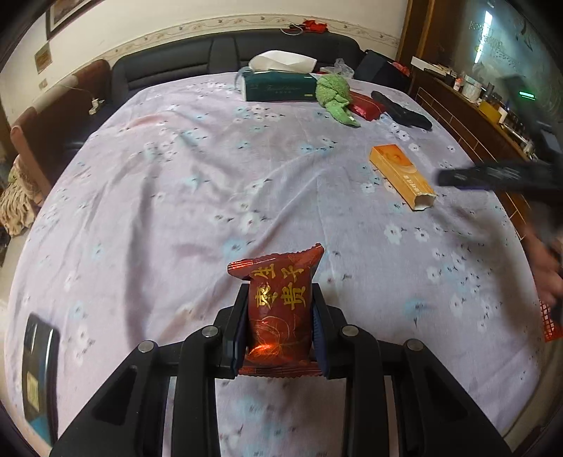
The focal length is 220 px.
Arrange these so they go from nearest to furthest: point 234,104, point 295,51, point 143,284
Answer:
point 143,284, point 234,104, point 295,51

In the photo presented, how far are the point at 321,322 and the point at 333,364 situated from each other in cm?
2.0

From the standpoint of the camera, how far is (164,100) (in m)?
0.383

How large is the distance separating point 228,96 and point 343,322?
1.494ft

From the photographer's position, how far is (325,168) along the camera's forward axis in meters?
0.257

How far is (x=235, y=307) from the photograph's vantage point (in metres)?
0.092

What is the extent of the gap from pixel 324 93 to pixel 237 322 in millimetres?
410

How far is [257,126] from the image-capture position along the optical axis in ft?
1.011

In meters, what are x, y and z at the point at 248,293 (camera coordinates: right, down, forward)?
(-0.016, 0.029, 0.104)

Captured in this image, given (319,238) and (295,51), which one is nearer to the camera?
(319,238)

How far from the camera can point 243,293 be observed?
103mm

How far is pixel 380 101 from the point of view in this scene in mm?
408

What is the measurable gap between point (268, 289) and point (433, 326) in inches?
6.92

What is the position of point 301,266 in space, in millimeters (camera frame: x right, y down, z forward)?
(10, 15, 99)

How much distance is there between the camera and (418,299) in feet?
0.558

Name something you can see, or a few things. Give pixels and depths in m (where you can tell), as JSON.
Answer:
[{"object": "green tissue box", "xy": [280, 86], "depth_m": 0.341}, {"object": "red pouch", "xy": [366, 105], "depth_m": 0.363}, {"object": "red mesh basket", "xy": [549, 322]}, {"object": "black case", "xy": [401, 111], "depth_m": 0.373}, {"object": "lilac flowered bedsheet", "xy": [176, 197], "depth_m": 0.219}, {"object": "crumpled green cloth", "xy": [334, 95], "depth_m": 0.334}]

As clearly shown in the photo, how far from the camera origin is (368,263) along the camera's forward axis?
0.621 ft
